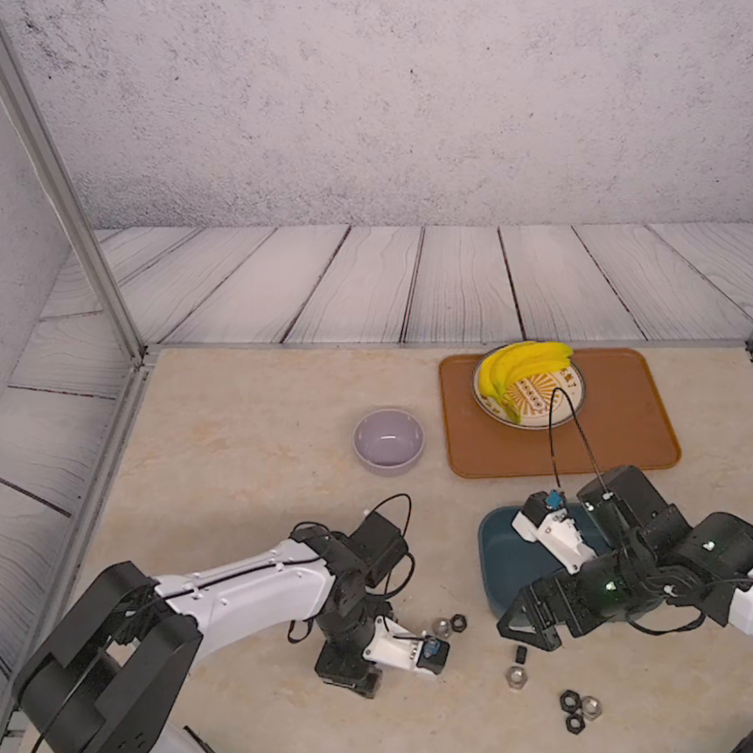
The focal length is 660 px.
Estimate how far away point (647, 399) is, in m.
1.15
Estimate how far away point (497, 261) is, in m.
1.13
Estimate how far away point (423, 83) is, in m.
0.91
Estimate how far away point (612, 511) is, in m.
0.62
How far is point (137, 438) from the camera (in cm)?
112.6
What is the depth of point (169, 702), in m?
0.46
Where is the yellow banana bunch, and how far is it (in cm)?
(500, 367), 111.7 cm
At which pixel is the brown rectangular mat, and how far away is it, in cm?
(625, 408), 112.2 cm
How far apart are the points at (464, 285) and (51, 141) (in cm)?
67.2
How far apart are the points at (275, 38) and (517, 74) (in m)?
0.33
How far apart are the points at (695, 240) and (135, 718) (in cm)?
104.2
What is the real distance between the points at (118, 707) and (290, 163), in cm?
79.1
